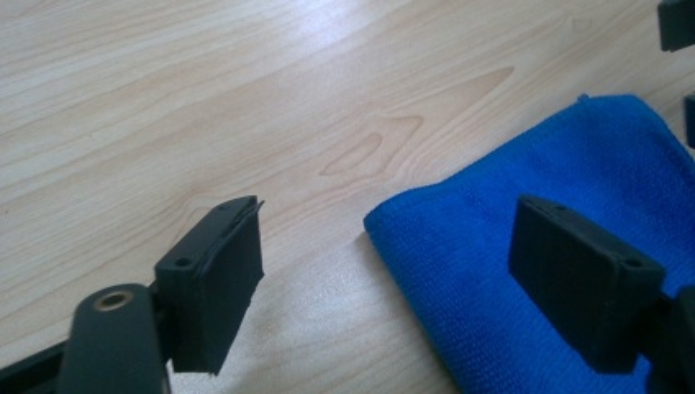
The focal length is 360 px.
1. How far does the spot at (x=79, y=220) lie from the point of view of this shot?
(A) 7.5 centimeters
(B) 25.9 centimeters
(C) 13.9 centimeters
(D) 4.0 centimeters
C
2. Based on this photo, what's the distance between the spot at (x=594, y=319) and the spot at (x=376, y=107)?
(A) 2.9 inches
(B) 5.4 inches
B
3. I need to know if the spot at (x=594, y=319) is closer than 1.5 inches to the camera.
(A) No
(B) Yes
A
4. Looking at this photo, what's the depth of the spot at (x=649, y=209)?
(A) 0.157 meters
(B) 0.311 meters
A
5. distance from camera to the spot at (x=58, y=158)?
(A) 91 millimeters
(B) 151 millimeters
B
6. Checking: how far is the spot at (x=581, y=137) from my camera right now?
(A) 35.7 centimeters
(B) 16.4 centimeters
B
